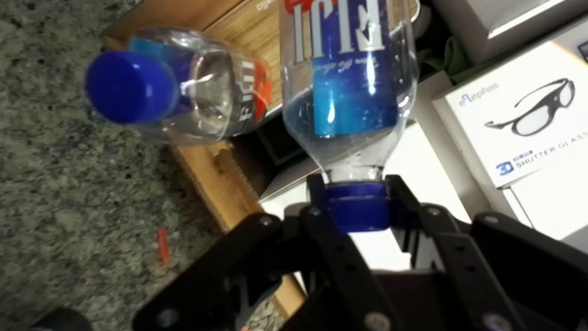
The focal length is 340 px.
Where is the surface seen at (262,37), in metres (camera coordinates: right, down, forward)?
(-0.029, -0.112, 0.295)

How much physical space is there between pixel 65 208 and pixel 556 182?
1.602ft

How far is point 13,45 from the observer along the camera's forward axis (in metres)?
0.37

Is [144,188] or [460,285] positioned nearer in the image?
[460,285]

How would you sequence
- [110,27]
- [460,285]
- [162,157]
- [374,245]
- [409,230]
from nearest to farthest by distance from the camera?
[460,285], [409,230], [110,27], [374,245], [162,157]

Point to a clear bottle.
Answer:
(351, 92)

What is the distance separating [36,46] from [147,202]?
208mm

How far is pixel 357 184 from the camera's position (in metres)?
0.15

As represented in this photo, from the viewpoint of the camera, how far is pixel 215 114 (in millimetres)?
183

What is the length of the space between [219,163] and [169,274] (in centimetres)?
21.2

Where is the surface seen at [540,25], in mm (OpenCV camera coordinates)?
(185, -106, 255)

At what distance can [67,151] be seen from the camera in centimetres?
38.5

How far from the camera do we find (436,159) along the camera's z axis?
249 millimetres

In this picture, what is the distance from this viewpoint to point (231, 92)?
0.627 ft

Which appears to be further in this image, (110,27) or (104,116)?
(110,27)

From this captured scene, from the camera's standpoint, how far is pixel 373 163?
0.509ft

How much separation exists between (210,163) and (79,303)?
31.6cm

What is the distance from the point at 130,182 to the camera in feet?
1.27
